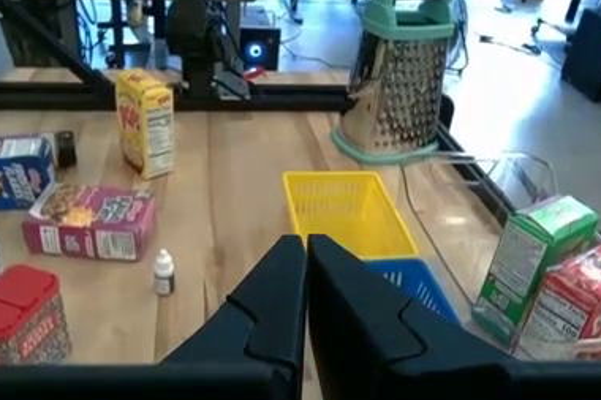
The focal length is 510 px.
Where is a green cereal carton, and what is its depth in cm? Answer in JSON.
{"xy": [548, 233], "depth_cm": 40.3}
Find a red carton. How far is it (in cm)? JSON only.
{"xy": [593, 290], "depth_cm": 35.1}
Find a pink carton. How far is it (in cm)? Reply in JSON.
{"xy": [90, 222], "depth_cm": 51.6}
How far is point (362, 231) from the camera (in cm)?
59.3
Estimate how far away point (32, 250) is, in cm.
53.1
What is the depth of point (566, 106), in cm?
311.5
